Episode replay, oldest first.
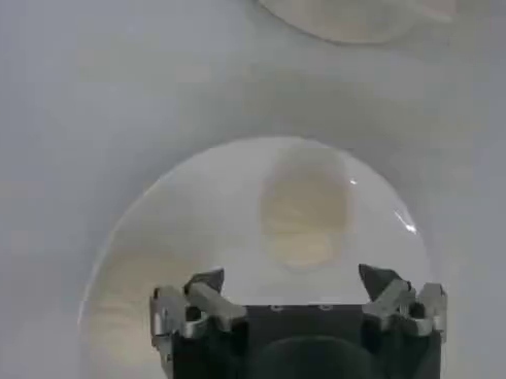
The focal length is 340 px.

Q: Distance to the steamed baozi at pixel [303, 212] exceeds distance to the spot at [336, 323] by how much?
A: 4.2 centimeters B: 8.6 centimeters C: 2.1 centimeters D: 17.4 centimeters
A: D
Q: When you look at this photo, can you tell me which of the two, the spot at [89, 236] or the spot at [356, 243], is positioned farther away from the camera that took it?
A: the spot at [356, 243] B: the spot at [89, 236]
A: A
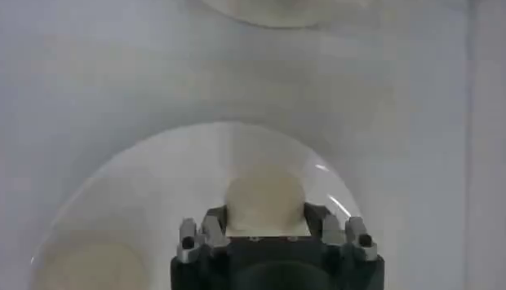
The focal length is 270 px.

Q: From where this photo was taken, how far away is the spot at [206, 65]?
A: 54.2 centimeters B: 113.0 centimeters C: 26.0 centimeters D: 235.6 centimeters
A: C
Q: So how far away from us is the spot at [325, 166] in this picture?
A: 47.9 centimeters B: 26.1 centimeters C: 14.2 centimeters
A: B
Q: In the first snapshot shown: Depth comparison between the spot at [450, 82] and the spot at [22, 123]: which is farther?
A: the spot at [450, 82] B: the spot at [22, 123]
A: A
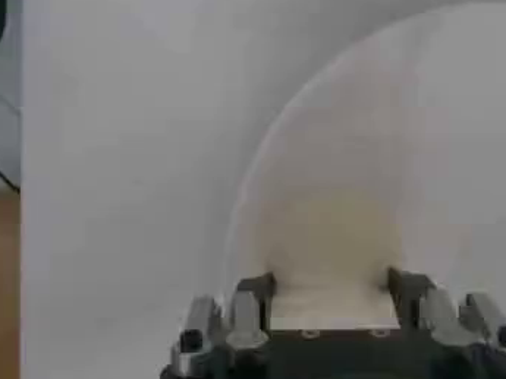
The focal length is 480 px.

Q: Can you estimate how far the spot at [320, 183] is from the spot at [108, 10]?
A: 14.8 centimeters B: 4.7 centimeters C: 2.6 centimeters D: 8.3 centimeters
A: A
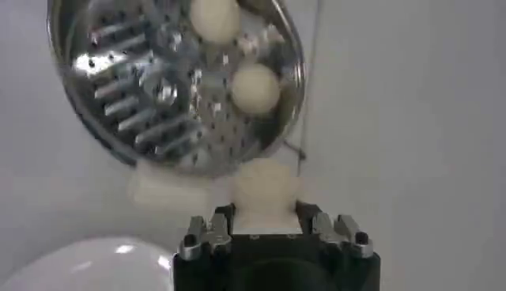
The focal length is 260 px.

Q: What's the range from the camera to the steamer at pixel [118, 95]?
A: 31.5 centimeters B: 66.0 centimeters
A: A
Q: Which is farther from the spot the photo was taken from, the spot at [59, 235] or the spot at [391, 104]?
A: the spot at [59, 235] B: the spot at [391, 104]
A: B
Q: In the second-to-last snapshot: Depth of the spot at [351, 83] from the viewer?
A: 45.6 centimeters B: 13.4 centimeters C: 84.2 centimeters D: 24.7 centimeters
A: D
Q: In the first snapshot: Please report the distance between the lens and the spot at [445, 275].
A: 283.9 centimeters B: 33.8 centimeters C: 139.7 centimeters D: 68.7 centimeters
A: B
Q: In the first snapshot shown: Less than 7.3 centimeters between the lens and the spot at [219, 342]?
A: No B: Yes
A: A
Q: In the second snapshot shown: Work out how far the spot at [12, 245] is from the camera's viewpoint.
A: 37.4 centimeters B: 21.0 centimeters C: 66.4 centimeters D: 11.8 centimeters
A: B
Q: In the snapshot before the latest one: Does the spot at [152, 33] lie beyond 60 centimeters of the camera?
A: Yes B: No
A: B
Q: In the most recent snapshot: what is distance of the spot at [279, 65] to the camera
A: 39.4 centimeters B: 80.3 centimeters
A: A
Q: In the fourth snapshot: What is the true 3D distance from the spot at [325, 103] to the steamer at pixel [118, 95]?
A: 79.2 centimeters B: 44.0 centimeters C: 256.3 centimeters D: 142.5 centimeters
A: B
